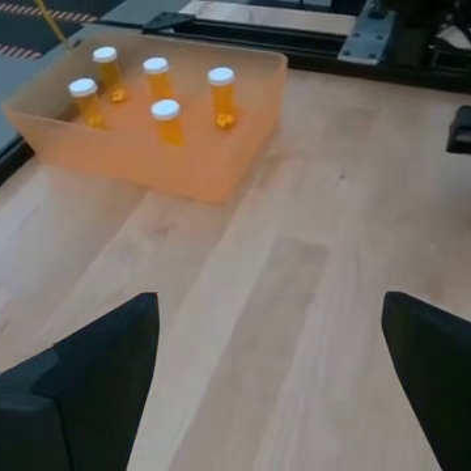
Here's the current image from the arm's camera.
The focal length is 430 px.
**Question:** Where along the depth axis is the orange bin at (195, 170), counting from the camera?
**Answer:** 38.1 centimeters

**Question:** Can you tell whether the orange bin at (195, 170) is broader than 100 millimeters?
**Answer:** Yep

